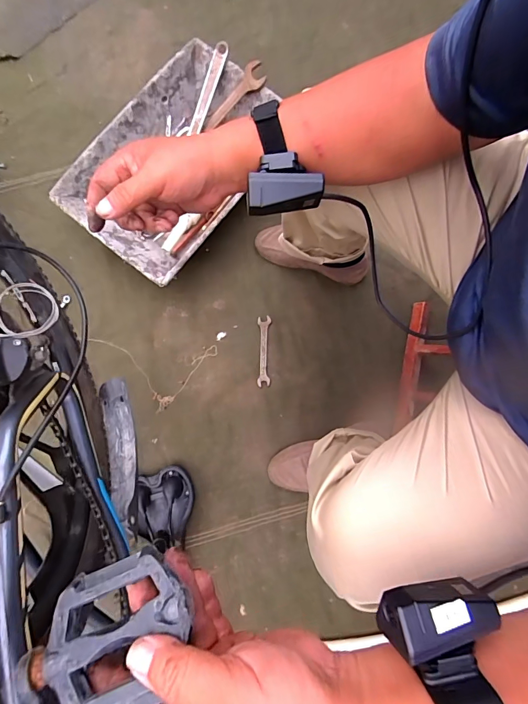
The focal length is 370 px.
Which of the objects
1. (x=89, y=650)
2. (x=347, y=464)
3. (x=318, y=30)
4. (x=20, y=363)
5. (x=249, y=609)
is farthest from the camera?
(x=318, y=30)

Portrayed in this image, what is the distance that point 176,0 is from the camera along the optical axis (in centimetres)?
93.9

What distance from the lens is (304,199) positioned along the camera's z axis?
1.110 feet

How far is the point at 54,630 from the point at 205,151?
0.376m

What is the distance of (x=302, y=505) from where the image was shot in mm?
790

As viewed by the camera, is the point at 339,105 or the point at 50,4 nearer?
the point at 339,105

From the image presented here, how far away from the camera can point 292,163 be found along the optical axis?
326 mm

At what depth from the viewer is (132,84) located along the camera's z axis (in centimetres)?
94.3

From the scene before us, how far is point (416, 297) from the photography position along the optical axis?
2.733 feet

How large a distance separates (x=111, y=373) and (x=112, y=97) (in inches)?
27.72

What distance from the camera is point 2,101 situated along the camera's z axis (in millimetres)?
965

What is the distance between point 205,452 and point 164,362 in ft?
0.716

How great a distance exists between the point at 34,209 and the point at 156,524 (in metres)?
0.767

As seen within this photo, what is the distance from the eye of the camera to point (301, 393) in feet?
2.609

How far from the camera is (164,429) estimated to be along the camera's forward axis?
31.61 inches

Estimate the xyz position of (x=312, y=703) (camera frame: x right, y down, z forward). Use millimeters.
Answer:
(25, 182, 191)

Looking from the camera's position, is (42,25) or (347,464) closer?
(347,464)

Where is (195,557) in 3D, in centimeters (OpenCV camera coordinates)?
(-14.2, 42.3, 76.3)

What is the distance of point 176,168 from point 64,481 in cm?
38.5

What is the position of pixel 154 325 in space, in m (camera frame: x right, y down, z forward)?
(-0.249, -0.061, 0.841)

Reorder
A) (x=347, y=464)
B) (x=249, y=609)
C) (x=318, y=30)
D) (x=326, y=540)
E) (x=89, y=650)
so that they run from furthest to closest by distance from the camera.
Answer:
(x=318, y=30)
(x=249, y=609)
(x=347, y=464)
(x=326, y=540)
(x=89, y=650)

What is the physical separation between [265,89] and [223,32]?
31.4 cm

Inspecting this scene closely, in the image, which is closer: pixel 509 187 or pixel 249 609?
pixel 509 187
